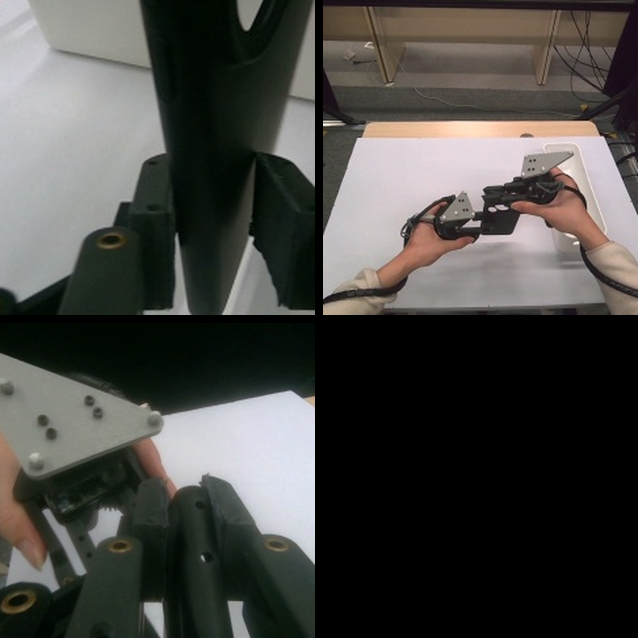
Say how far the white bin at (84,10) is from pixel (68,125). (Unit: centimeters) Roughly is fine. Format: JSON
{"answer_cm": 9}
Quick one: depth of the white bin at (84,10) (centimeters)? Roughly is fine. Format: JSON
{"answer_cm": 28}
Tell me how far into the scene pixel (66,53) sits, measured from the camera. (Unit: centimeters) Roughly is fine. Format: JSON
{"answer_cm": 34}
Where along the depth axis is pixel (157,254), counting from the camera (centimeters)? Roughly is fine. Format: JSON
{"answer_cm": 8}
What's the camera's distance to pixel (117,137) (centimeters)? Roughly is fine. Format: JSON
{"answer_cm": 26}
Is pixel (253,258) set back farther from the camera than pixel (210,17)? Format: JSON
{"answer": true}
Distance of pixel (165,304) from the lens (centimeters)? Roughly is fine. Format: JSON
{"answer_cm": 8}
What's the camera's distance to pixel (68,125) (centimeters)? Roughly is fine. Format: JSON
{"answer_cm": 27}
